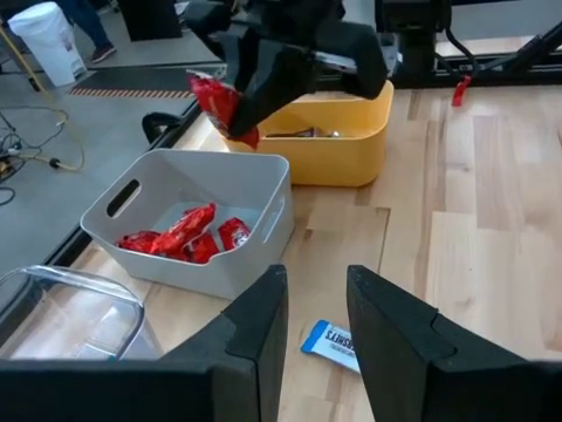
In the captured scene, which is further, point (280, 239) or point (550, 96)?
point (550, 96)

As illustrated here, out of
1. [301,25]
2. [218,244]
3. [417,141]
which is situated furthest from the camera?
[417,141]

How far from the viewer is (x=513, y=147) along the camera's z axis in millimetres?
456

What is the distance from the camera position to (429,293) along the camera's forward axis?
336mm

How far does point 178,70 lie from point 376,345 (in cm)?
358.9

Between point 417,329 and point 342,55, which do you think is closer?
point 417,329

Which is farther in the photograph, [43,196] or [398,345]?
[43,196]

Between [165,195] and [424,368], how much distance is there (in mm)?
455

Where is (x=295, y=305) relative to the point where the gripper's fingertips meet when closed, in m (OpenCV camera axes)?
(0.003, 0.069, 0.247)

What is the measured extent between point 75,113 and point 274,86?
3.324 m

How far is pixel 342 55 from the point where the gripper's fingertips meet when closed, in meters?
0.194

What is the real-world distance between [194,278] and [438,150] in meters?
0.336

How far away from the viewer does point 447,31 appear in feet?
1.813

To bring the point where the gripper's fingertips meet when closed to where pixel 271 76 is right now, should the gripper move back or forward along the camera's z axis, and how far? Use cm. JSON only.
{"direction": "forward", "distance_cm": 18.0}

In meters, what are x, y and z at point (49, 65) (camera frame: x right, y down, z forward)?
(-2.150, -1.354, 3.513)

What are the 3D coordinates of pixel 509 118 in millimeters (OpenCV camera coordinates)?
(303, -122, 498)

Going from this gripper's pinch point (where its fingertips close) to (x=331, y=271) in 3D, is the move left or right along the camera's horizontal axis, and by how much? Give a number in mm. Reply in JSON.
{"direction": "right", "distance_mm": 40}

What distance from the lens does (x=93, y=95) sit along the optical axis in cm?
329.1

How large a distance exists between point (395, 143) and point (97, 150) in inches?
97.88

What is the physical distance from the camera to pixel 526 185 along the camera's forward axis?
1.336 ft

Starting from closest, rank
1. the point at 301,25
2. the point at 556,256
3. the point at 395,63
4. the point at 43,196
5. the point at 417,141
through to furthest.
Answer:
the point at 301,25
the point at 556,256
the point at 417,141
the point at 395,63
the point at 43,196

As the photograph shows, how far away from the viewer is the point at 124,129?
2692mm

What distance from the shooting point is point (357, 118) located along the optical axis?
52.1cm

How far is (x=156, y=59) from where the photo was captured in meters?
3.659

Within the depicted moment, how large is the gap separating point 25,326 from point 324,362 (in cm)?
32.3

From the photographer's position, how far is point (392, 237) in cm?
39.3

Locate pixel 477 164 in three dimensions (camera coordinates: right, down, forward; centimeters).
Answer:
(23.2, -5.5, 44.6)
